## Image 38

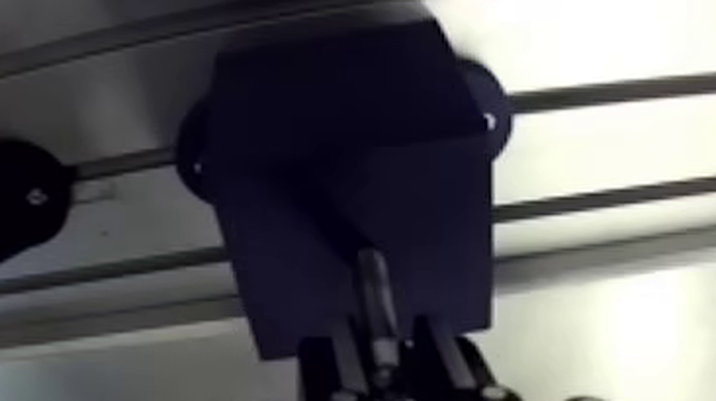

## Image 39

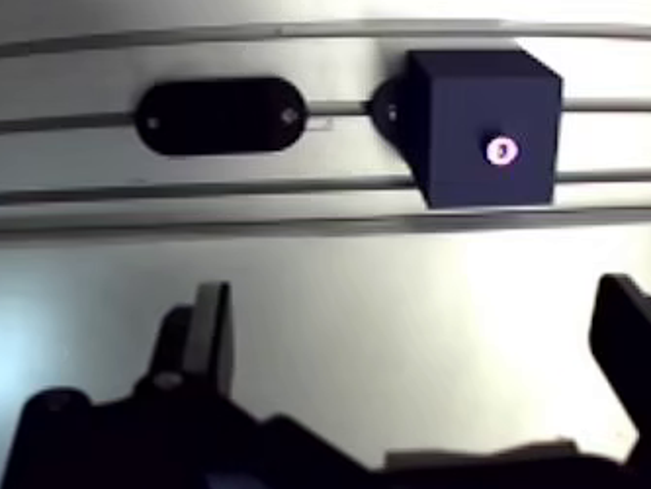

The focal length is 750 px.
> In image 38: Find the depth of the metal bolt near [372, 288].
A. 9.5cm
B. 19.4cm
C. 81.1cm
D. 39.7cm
B.
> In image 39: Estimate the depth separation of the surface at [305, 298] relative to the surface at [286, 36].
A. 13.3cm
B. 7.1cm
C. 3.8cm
B.
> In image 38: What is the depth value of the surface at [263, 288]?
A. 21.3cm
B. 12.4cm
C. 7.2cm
A.
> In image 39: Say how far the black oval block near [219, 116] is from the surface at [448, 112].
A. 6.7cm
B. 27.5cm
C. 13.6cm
C.
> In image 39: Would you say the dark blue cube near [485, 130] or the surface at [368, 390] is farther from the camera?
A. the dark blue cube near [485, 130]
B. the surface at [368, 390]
B.
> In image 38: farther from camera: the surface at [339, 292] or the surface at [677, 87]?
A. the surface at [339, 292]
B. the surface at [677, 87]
B.
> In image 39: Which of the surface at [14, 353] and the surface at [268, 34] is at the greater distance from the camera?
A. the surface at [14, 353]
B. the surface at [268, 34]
A.
